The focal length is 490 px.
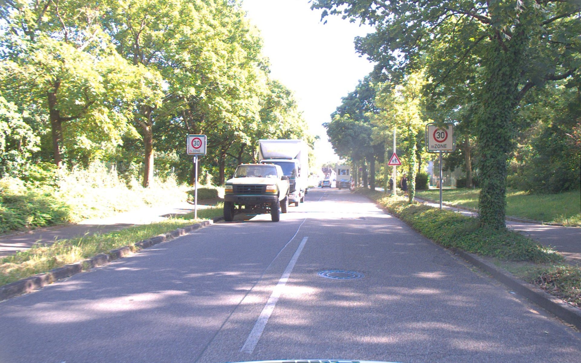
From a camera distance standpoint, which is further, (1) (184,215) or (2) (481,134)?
(1) (184,215)

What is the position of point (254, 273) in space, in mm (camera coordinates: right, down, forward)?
(-663, 1461, 7890)

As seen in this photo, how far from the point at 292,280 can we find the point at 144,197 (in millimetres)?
16038

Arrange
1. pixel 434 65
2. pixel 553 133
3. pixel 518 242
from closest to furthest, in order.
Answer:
pixel 518 242, pixel 434 65, pixel 553 133

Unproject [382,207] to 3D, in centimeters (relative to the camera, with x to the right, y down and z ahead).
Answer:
(500, 155, 2796)

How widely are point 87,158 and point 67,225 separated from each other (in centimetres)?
529

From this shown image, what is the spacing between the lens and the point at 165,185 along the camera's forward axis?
89.1 feet

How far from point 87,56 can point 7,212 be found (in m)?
5.05

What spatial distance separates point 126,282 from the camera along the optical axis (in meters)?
7.34

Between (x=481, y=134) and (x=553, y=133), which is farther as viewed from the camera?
(x=553, y=133)

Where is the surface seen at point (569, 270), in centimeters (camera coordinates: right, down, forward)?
(411, 132, 732)

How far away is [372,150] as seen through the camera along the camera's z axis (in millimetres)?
43660

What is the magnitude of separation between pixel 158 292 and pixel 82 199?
36.2 ft

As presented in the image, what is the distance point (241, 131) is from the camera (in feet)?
101

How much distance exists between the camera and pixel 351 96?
47567 millimetres

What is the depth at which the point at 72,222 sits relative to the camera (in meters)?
15.2

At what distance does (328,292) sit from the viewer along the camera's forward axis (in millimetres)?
6576

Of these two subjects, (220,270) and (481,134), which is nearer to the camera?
(220,270)

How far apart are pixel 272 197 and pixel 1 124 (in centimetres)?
854

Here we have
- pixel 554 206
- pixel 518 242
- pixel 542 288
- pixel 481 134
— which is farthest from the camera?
pixel 554 206

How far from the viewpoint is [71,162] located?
63.6 feet

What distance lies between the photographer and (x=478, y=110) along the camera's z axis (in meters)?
13.5

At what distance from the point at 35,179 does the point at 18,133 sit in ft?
9.55
